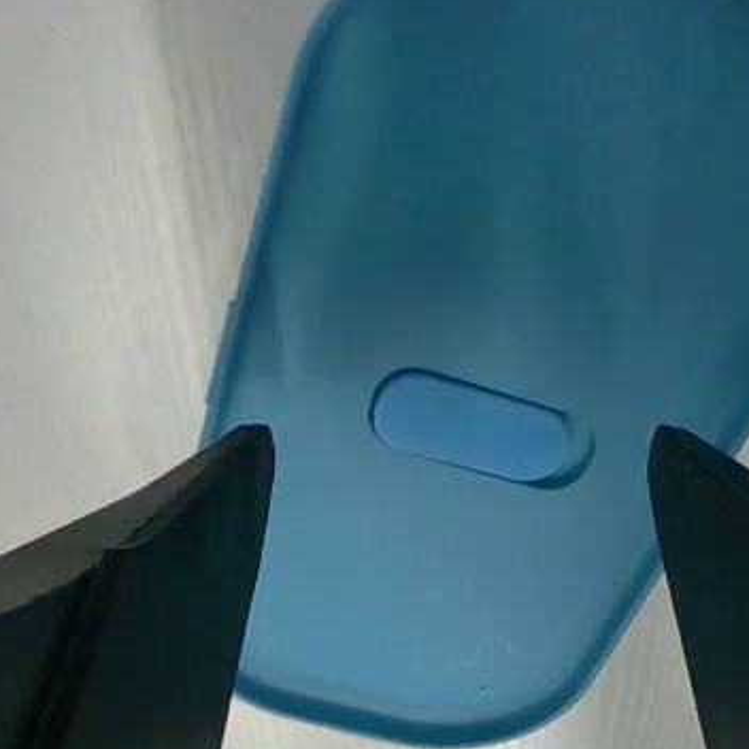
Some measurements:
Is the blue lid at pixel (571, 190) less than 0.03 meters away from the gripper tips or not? No.
